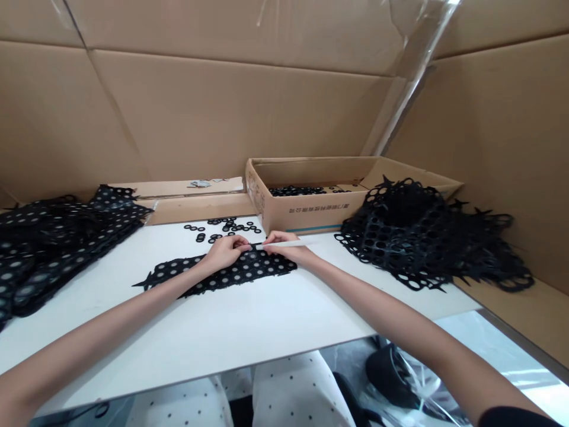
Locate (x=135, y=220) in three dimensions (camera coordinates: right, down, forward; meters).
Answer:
(-0.377, 0.025, 0.434)

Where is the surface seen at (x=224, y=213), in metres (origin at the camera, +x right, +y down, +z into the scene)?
(-0.182, -0.001, 0.547)

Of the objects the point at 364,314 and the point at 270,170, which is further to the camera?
the point at 270,170

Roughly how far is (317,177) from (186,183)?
51.0cm

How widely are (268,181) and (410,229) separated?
43.1 cm

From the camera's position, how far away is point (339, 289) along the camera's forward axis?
33.1 cm

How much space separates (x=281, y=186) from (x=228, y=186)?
0.21 metres

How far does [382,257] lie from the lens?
0.41 m

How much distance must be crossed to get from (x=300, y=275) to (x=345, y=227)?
216 mm

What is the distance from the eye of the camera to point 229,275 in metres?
0.35

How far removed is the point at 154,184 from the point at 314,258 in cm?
68.5

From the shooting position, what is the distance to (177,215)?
51.1 centimetres

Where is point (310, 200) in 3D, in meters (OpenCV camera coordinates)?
(0.052, -0.036, 0.390)

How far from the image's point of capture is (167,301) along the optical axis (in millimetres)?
263

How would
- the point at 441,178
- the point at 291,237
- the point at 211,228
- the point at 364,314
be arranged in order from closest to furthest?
the point at 364,314 → the point at 291,237 → the point at 211,228 → the point at 441,178

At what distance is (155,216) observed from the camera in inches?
19.59

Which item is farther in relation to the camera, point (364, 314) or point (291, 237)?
point (291, 237)

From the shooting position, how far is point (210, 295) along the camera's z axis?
1.022ft

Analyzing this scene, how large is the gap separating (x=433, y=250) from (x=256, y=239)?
36.4 centimetres

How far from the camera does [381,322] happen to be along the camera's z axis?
28.2cm

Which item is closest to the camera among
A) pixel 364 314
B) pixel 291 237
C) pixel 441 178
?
pixel 364 314

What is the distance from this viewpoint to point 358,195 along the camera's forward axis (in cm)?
41.6
